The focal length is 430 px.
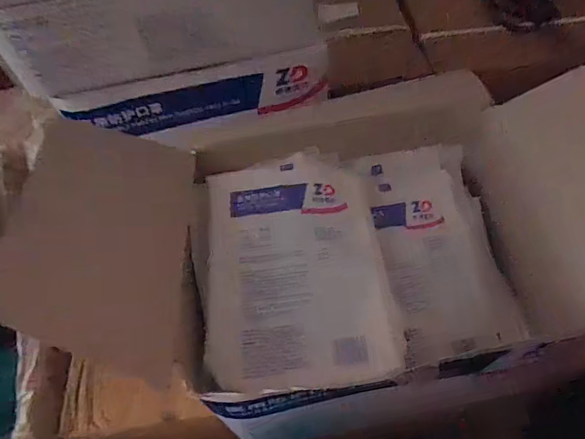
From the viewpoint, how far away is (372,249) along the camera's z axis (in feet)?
1.096

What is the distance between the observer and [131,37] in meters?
0.388

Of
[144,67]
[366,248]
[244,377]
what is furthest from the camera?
[144,67]

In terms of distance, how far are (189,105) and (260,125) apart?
0.293 ft

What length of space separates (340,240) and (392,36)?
0.526 m

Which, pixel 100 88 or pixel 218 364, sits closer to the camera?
pixel 218 364

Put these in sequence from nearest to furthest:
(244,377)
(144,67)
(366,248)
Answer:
(244,377)
(366,248)
(144,67)

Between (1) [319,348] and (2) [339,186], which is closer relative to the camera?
(1) [319,348]

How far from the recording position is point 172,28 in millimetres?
399

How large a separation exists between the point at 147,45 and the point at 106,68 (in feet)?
0.136

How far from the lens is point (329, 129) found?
0.407 m

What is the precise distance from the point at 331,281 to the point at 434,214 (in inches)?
4.87

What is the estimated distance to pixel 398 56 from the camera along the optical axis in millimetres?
728

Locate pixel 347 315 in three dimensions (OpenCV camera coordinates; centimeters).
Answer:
(3.9, 6.9, 30.9)

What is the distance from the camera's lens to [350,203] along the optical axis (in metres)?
0.353

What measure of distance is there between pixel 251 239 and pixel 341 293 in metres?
0.080

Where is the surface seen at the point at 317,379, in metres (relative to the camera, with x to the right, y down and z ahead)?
(0.017, 0.107, 0.291)

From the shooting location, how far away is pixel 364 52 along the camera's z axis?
0.742 metres

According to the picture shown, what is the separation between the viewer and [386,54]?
73.4 centimetres

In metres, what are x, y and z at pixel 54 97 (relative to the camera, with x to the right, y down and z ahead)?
(-0.208, -0.108, 0.402)

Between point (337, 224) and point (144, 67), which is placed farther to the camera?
point (144, 67)

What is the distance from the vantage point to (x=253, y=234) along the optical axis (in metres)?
0.337

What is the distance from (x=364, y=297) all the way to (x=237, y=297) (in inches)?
3.63
